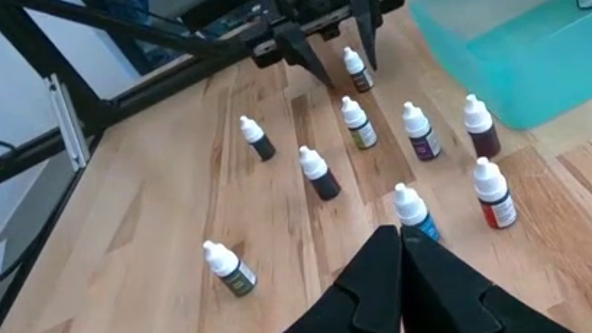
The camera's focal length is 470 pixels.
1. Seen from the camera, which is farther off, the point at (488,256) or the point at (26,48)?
the point at (26,48)
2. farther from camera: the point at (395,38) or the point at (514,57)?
the point at (395,38)
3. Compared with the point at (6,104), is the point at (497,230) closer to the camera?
yes
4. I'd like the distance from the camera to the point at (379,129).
41.8cm
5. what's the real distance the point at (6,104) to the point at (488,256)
279.2cm
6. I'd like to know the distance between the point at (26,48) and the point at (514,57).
68.7cm
